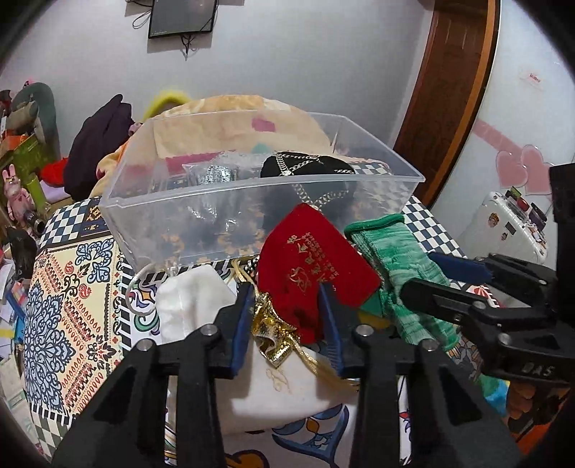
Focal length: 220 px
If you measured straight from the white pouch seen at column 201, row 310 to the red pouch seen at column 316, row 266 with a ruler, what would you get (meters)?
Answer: 0.073m
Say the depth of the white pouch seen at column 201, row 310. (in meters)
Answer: 0.117m
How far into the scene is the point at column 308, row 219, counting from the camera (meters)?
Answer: 0.143m
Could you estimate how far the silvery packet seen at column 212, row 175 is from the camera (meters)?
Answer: 0.199m
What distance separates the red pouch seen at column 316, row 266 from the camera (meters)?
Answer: 0.130m
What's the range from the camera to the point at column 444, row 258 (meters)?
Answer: 0.136m
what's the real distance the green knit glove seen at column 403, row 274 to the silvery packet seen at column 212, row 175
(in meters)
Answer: 0.182m
